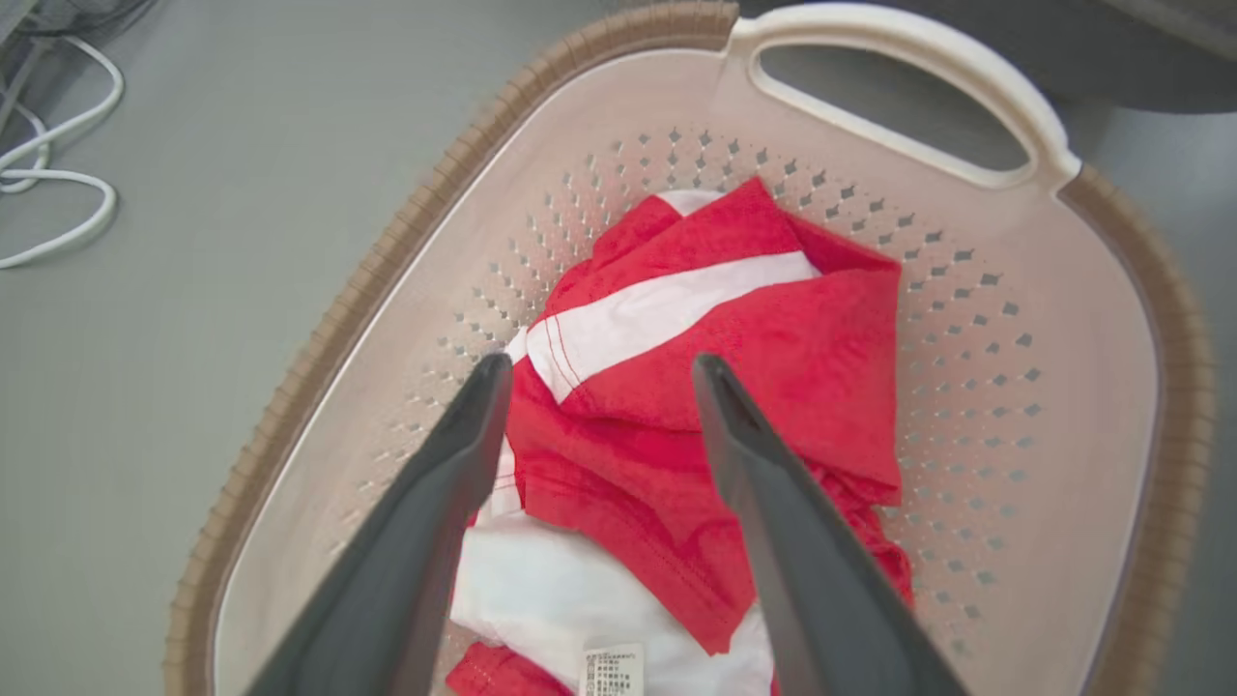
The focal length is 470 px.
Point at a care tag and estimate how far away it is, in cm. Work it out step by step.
Location: (612, 673)
Endpoints: (582, 669), (643, 669)
Size in the image = 643 - 582 = 61 px
Real size: about 2.3 cm
Depth = focal length * real size / size in the image = 470 * 2.3 / 61 = 17.7 cm
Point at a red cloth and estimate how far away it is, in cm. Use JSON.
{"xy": [612, 467], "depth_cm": 18.8}
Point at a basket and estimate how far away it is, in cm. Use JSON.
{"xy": [1058, 394], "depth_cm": 15.5}
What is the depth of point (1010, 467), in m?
0.163
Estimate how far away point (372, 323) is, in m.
0.159
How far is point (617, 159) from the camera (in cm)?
21.6
